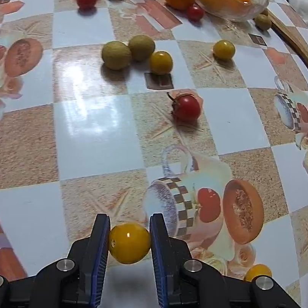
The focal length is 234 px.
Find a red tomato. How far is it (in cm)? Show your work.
Pixel: (187, 107)
Edges: (183, 91), (188, 124)
Apparent size = sqrt((188 - 183)^2 + (124 - 91)^2) = 33 px
Physical size ≈ 2.6 cm
Distance from the camera = focal length * physical size / apparent size = 234 * 2.6 / 33 = 18.4 cm
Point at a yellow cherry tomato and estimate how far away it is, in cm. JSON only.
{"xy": [130, 243], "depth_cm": 10.8}
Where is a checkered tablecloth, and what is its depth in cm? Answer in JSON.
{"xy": [90, 114], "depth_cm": 18.5}
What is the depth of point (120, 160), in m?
0.176
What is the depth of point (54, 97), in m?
0.187
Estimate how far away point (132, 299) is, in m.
0.144
